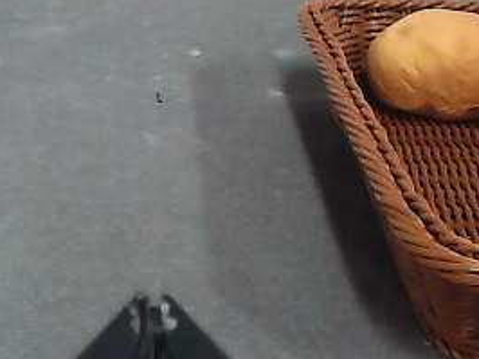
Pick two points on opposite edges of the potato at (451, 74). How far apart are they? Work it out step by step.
Physical size ≈ 6.1 cm
Edge pixels: (444, 117), (462, 10)
Size in pixels = √((462 - 444)² + (117 - 10)²) = 109 px
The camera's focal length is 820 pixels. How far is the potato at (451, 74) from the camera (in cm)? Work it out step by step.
Depth = focal length · physical size / size in pixels = 820 · 6.1 / 109 = 45.9 cm
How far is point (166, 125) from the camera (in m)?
0.485
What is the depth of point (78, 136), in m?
0.469
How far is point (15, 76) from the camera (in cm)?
53.9
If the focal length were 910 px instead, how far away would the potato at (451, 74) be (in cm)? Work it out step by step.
Depth = focal length · physical size / size in pixels = 910 · 6.1 / 109 = 50.9 cm
